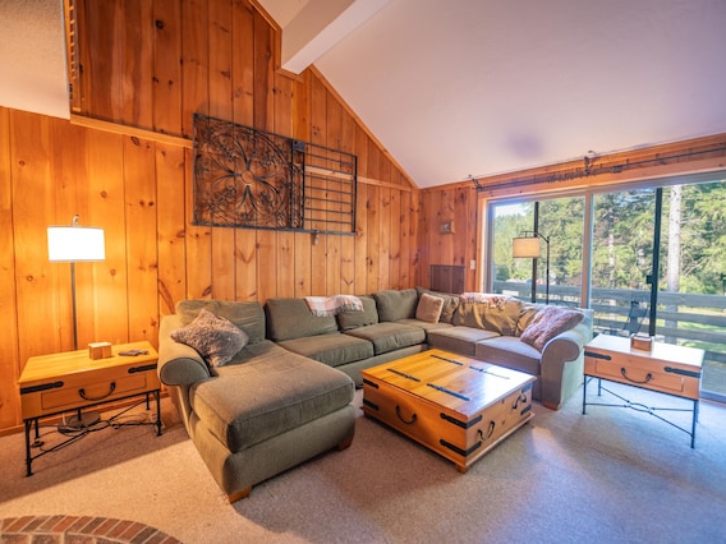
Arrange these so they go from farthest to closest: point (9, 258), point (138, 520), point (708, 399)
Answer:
point (708, 399)
point (9, 258)
point (138, 520)

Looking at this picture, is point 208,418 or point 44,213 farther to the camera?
point 44,213

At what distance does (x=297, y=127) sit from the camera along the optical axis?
360 cm

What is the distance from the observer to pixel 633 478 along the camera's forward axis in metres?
1.88

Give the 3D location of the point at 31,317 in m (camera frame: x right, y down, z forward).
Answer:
(-2.32, 0.32, 2.41)

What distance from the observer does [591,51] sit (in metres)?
2.39

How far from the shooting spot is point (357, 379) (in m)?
3.09

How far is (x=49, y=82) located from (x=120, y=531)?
237 cm

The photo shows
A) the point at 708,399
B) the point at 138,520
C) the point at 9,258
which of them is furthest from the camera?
the point at 708,399

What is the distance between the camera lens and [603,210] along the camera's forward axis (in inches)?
135

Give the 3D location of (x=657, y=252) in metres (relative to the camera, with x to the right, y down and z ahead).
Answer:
(2.82, -0.19, 3.11)

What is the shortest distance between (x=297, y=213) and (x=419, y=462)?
261cm

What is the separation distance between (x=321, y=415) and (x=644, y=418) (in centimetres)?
255

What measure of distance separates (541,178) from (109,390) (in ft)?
14.4

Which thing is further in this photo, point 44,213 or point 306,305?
point 306,305

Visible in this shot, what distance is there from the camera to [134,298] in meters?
2.76

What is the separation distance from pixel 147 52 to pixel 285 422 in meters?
3.01

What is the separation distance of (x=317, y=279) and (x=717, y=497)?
342cm

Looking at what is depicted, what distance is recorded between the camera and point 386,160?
14.8 ft

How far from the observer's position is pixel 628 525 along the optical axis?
60.6 inches

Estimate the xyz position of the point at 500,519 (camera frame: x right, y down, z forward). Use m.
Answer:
(0.66, 1.19, 1.59)

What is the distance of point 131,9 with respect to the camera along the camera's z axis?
104 inches

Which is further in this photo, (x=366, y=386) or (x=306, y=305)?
(x=306, y=305)
